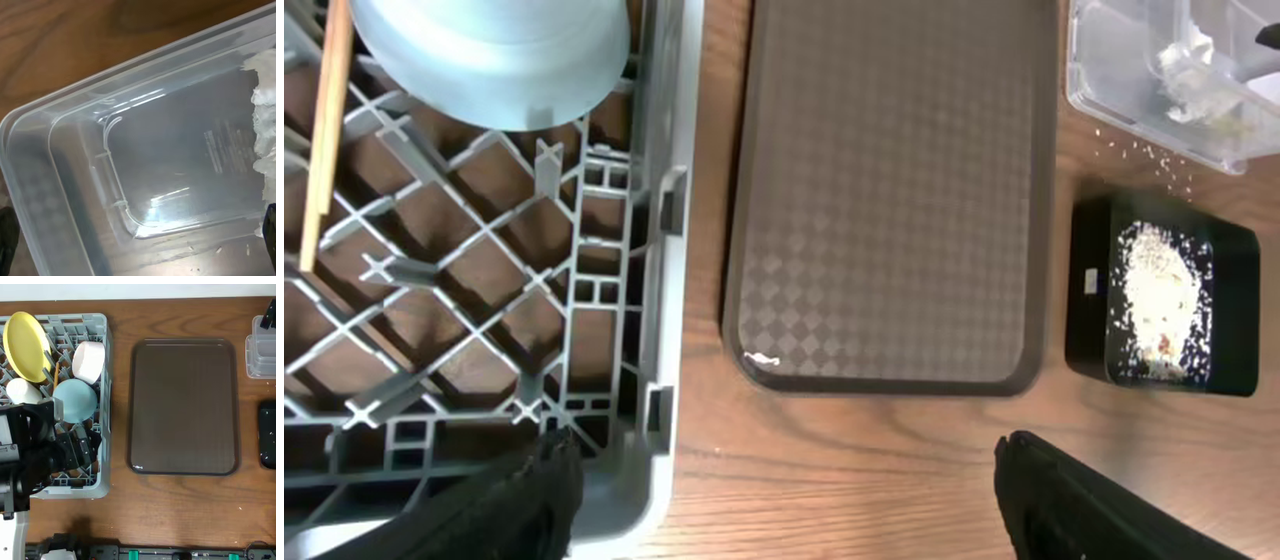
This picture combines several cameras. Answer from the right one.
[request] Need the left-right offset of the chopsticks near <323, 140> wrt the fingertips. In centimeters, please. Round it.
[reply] left: 21 cm
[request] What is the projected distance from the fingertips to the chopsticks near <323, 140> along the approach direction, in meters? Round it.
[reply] 0.16 m
